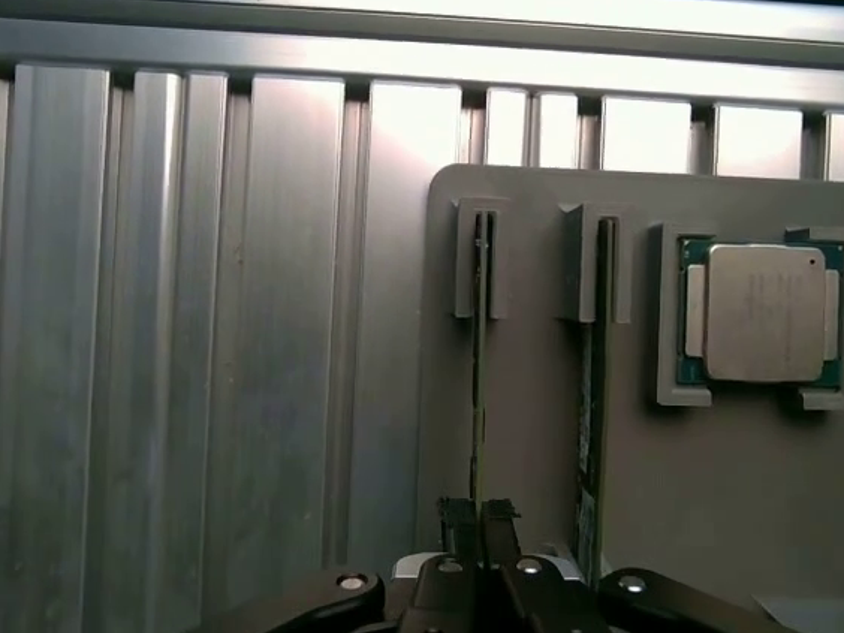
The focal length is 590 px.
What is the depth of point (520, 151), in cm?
20.4
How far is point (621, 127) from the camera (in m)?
0.205
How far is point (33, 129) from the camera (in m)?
0.193
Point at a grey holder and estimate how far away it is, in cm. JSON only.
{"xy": [533, 403], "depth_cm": 19.7}
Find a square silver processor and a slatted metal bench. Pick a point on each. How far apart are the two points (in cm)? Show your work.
Square silver processor: pixel (757, 310), depth ≈ 18.6 cm
Slatted metal bench: pixel (198, 344), depth ≈ 19.6 cm
Offset in the image plane ≈ 18.2 cm
Depth offset = 19.6 - 18.6 = 1.0 cm
Straight-line distance = √(offset in the image plane² + depth offset²) = √(18.2² + 1.0²) = 18.2 cm
